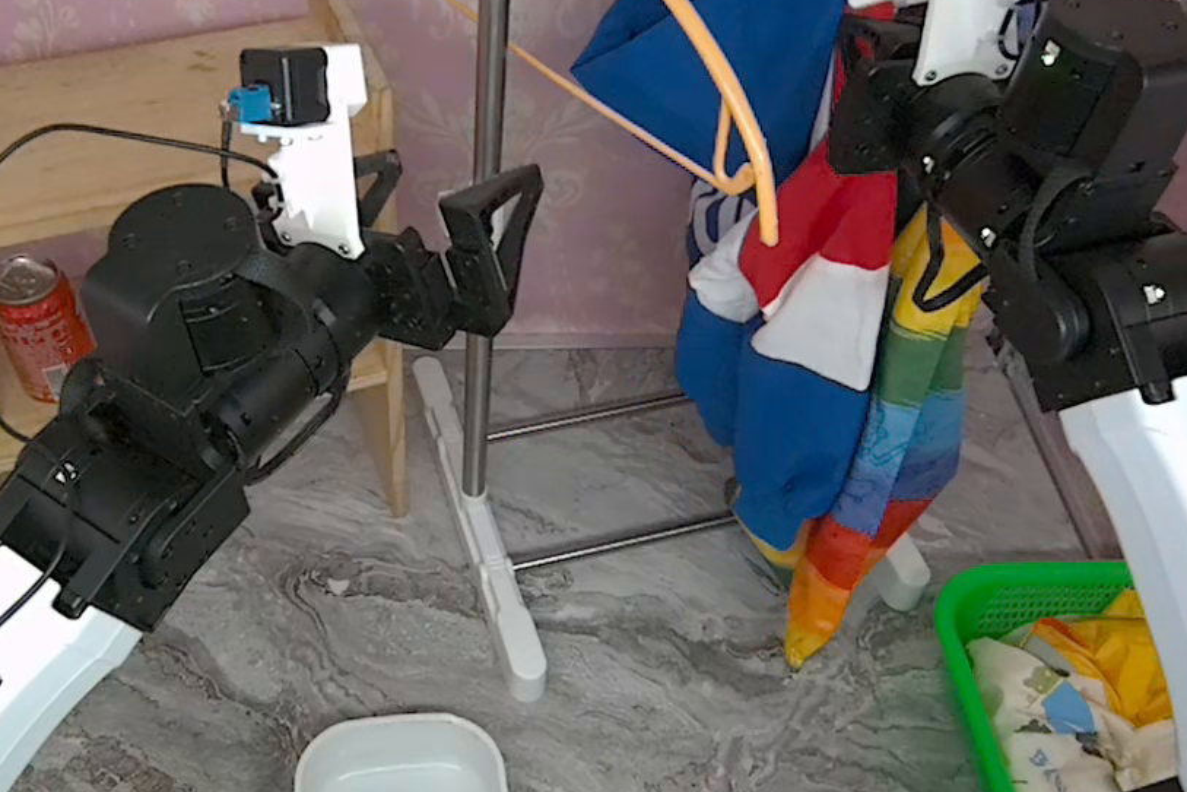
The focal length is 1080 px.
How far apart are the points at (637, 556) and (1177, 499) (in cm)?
61.7
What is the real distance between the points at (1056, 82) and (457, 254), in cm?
25.9
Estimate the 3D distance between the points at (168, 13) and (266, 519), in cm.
47.7
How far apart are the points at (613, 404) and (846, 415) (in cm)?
46.3
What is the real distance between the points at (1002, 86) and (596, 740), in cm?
59.8
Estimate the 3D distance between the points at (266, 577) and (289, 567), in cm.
2.4
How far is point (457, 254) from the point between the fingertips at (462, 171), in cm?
9.7
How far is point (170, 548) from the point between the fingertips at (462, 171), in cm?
26.0
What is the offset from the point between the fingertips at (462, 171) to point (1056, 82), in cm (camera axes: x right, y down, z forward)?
24.4, -0.7, -11.9
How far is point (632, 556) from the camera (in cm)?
104.4
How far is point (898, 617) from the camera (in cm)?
100.3
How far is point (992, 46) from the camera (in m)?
0.529
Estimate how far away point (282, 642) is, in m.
0.993
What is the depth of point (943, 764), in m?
0.921
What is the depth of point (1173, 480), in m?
0.442
